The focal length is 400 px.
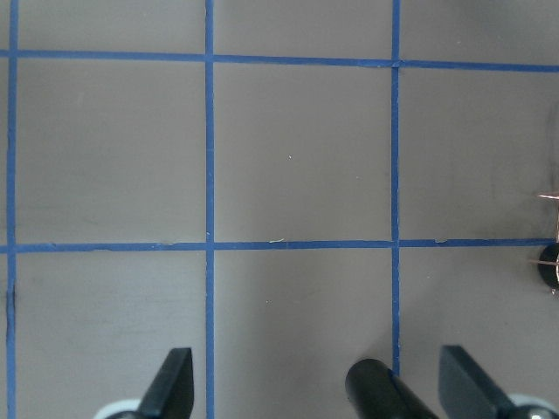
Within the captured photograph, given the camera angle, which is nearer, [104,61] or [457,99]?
[104,61]

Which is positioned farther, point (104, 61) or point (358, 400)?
point (104, 61)

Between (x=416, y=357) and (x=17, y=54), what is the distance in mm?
636

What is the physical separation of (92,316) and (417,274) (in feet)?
1.368

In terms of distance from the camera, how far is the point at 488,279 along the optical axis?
54.1 centimetres

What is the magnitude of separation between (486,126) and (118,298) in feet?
1.739

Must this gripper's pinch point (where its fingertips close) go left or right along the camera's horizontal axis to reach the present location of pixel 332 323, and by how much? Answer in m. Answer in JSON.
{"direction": "right", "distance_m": 0.052}

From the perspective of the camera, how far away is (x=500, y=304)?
54.1cm

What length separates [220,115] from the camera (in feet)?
1.694

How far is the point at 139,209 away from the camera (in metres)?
0.506

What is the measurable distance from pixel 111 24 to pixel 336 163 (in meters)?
0.335

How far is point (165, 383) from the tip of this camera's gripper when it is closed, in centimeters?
6.3

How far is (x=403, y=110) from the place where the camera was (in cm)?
53.5

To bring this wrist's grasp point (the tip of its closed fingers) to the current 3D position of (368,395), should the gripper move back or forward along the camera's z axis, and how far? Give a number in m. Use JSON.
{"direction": "forward", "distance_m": 0.286}

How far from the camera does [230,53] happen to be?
20.42 inches

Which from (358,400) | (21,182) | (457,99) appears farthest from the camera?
(457,99)

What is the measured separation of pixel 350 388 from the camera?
1.624ft

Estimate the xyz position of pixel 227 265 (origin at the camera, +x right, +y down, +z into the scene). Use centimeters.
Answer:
(-7.1, 7.3, 51.4)

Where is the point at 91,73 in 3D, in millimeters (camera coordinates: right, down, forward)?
(-240, -169, 504)

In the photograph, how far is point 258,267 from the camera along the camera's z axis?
20.35 inches

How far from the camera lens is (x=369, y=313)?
52.7 centimetres

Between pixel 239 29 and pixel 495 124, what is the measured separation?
363mm

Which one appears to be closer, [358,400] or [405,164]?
[358,400]

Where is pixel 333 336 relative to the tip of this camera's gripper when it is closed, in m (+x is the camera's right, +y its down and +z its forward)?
(0.053, 0.107, 0.363)

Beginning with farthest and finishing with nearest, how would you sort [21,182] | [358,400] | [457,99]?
[457,99], [21,182], [358,400]

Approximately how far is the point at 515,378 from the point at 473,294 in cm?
12.8

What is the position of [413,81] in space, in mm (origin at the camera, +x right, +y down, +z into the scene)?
(173, -169, 537)
